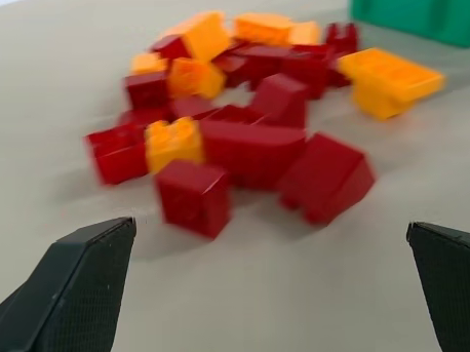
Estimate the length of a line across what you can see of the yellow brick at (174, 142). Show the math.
Physical span ≈ 3.0 cm
Opposite edges: (146, 149), (200, 137)
Span in pixels = √((200 − 146)² + (149 − 137)²) = 55 px
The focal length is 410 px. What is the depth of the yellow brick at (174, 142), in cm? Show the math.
Distance = focal length × physical span ÷ span in pixels = 410 × 3.0 ÷ 55 = 22.4 cm
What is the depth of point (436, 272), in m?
0.09
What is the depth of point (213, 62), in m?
0.32
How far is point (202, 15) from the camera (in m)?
0.32
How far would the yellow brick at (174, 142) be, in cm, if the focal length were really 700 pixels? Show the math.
Distance = focal length × physical span ÷ span in pixels = 700 × 3.0 ÷ 55 = 38.2 cm
